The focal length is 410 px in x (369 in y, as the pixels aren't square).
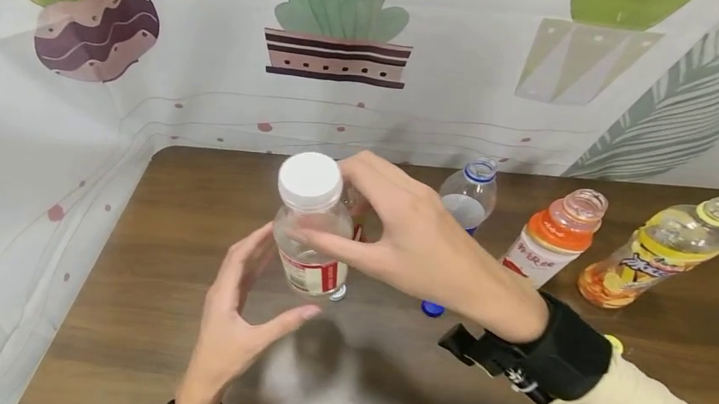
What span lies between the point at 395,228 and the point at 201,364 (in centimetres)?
21.1

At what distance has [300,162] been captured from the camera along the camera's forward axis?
0.258 m

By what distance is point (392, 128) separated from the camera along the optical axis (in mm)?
673

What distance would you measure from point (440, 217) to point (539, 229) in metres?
0.287

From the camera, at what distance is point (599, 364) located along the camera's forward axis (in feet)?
0.878

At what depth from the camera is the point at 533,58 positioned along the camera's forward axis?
543 mm

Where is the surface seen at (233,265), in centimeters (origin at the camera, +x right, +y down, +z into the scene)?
(-10.7, 6.0, 33.7)

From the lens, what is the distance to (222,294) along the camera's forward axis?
32.9 centimetres

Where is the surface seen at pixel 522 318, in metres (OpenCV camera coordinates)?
(0.100, 0.081, 0.264)

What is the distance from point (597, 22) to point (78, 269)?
742mm

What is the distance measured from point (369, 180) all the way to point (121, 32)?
0.460 meters

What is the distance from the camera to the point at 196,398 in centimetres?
31.6

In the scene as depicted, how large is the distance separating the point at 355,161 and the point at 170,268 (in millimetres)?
419

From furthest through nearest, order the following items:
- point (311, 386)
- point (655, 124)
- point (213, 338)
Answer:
point (655, 124) → point (311, 386) → point (213, 338)

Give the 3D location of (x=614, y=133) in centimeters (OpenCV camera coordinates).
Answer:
(36.3, -10.7, 65.2)

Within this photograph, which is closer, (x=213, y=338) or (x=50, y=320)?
(x=213, y=338)

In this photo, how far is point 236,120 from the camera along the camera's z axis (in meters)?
0.672

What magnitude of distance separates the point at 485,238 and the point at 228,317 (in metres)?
0.542

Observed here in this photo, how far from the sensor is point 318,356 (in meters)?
0.509

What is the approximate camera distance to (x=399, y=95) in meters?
0.607

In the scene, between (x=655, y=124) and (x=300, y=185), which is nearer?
(x=300, y=185)

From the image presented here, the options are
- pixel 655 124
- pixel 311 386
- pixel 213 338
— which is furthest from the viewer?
pixel 655 124
